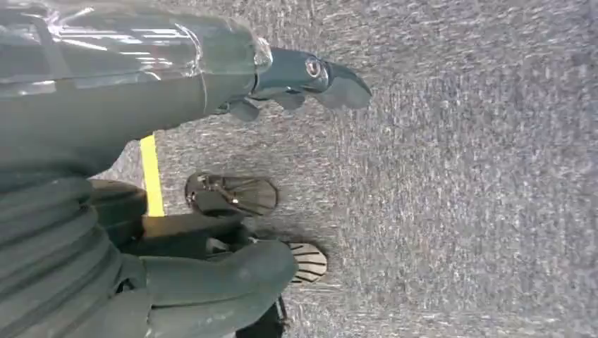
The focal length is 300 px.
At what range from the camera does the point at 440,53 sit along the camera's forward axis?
2.179 feet

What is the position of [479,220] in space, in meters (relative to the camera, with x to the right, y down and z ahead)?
(0.373, 0.107, 0.639)

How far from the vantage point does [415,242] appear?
0.660m

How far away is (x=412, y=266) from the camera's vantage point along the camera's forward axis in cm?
65.9

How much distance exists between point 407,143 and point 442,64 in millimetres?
191

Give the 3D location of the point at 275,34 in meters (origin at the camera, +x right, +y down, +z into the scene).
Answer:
(-0.070, -0.329, 0.728)

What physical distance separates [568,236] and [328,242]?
1.613 ft

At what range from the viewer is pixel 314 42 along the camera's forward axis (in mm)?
712

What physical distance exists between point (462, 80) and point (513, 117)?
13.1 centimetres

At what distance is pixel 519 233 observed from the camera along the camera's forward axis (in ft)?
2.052

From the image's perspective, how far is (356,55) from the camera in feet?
2.278

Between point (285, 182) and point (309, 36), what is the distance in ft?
1.150

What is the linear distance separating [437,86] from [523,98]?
0.580ft

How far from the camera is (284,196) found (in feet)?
2.308

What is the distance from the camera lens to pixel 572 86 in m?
0.619

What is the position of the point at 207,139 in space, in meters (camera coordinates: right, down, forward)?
(-0.239, -0.078, 0.746)

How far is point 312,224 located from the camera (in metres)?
0.700

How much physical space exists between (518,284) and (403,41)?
22.75 inches
